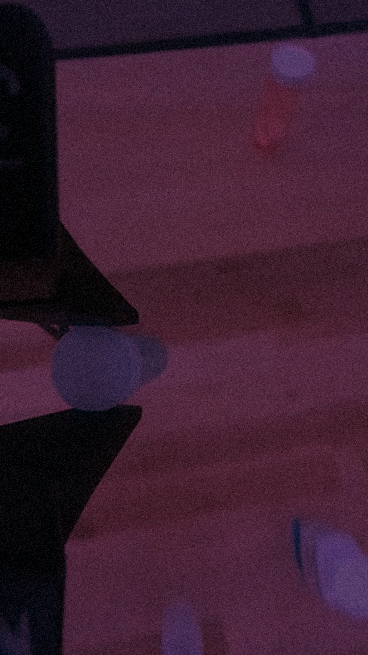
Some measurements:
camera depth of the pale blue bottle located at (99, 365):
10.2 cm.
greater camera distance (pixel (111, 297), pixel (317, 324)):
Pixel (317, 324).
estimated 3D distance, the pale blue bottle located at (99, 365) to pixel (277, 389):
29.5 cm.
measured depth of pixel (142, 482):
33.2 cm.
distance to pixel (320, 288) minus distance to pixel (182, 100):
12.6 cm.
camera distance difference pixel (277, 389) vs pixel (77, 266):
29.5 cm.
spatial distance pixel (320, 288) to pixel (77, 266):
37.9 cm.
